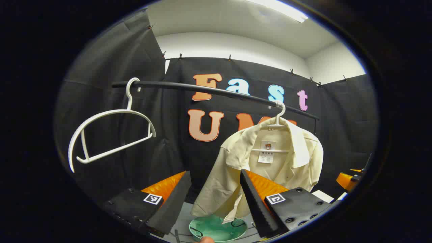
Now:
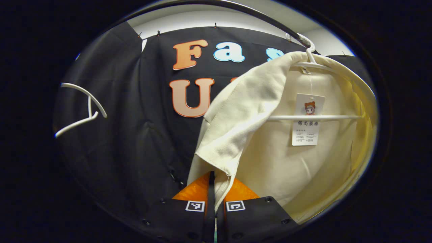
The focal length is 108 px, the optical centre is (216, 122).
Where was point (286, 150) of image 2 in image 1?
[256, 163]
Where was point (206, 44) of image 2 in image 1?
[220, 78]
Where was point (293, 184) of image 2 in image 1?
hidden
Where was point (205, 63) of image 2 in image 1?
[218, 98]
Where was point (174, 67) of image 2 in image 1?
[194, 98]
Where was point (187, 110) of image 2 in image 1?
[199, 135]
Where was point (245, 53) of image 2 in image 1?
[251, 91]
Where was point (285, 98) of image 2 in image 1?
[257, 142]
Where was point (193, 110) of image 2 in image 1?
[204, 135]
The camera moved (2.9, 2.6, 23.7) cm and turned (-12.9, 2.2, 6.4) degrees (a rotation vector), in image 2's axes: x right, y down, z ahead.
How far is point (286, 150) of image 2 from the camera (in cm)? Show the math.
Match in image 1: (256, 163)
Lens distortion: too large to triangulate
Depth by eye ≈ 15.4 cm
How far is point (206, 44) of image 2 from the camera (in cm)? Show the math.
Match in image 1: (220, 78)
Lens distortion: too large to triangulate
Depth by eye ≈ 73.0 cm
